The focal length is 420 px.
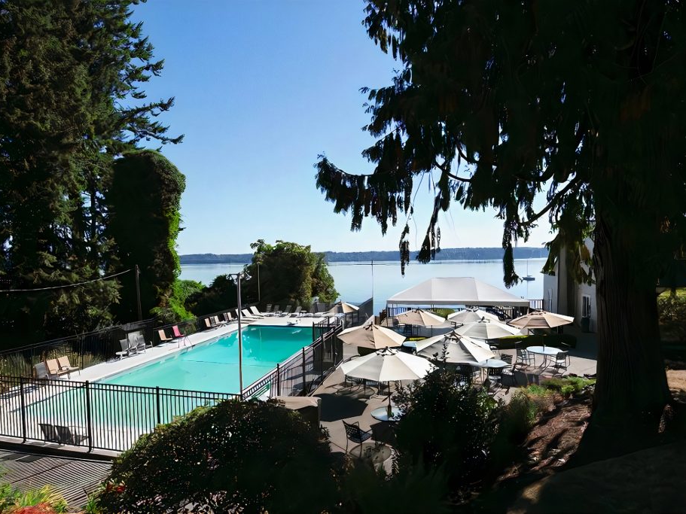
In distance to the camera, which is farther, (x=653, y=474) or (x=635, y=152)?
(x=653, y=474)

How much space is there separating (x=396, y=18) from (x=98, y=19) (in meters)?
29.4

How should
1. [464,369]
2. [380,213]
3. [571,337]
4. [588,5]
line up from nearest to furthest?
[588,5]
[380,213]
[464,369]
[571,337]

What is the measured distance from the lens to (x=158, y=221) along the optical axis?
90.9ft

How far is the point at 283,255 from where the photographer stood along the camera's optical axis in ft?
112

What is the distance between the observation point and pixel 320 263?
1427 inches

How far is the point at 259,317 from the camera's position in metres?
29.2

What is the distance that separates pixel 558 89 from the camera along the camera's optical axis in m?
4.73

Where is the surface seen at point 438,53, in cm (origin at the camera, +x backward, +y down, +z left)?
(-471, -230, -108)

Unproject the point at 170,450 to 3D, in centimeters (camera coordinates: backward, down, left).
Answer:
(-464, 215, 191)

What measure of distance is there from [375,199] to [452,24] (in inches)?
129

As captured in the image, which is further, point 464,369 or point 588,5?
point 464,369

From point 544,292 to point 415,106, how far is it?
1076 inches

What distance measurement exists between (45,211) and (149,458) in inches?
808

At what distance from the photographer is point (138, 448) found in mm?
4761

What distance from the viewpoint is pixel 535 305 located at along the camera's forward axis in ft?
97.9

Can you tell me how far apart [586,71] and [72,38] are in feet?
98.8

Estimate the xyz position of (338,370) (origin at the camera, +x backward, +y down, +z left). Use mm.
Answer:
(-15125, 4126, 157)

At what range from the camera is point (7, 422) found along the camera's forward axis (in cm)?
1050

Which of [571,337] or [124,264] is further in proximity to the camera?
[124,264]

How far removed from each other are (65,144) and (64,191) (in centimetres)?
239

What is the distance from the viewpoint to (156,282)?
2698 cm

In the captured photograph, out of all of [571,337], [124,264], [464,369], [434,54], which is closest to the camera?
[434,54]
